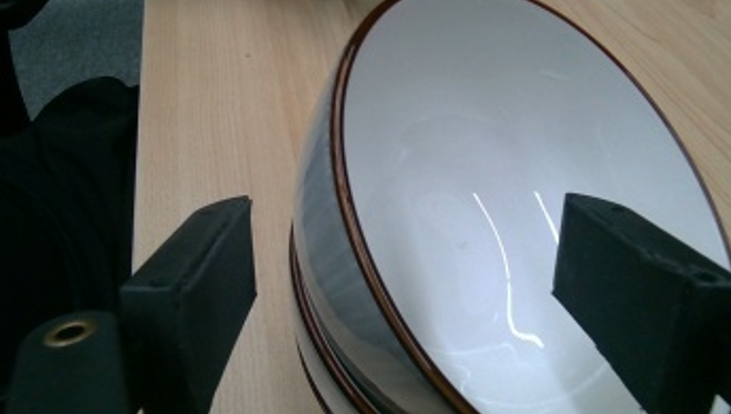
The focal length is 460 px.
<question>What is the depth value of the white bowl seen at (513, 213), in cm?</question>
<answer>about 16.4 centimetres</answer>
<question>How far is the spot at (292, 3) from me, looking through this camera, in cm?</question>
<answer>about 32.6 centimetres</answer>
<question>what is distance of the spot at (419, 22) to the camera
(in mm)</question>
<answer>about 132 millimetres</answer>
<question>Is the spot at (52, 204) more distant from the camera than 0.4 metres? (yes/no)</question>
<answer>no</answer>
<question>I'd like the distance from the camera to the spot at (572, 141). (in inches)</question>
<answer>about 6.2 inches</answer>
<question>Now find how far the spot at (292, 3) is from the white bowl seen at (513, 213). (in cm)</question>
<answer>about 24.3 centimetres</answer>
